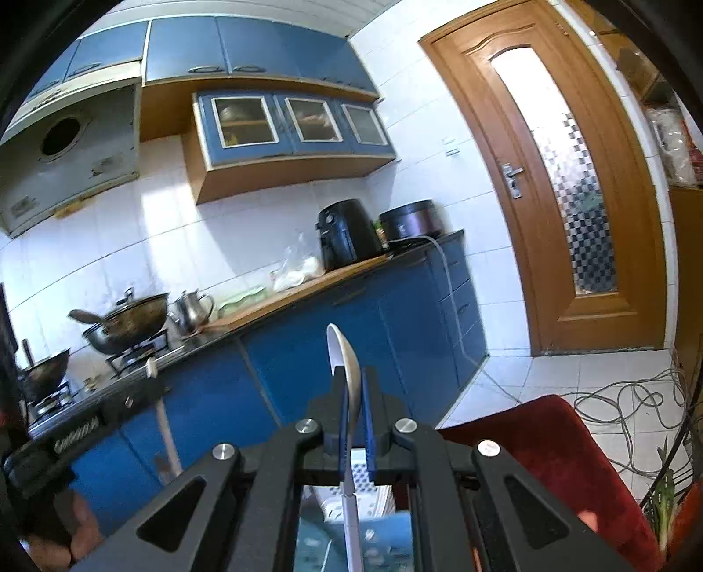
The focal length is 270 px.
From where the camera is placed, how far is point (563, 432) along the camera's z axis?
0.806ft

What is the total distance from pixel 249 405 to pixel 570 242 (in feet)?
4.780

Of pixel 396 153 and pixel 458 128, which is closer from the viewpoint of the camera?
pixel 458 128

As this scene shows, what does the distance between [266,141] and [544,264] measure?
1.389 meters

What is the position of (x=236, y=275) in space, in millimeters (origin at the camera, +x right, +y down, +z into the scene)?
(-509, -132, 1101)

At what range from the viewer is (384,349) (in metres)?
0.922

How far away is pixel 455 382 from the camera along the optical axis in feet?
4.050

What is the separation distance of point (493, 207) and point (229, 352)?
1325mm

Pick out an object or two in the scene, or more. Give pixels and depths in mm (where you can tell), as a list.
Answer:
- white spoon [345, 352]: 120 mm
- red rug [563, 449]: 222 mm
- caddy [356, 500]

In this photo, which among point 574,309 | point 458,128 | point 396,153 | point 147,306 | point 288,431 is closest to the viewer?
point 288,431

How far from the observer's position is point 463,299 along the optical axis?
132.1cm

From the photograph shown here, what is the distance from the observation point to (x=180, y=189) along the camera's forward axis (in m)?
0.938

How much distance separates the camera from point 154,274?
867 millimetres

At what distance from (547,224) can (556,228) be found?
52 millimetres

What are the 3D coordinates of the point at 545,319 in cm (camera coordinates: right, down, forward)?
(103.2, 7.4, 116.7)

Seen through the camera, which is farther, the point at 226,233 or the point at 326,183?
the point at 326,183

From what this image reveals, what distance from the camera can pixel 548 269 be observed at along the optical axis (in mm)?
1082

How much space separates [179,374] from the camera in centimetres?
50.3
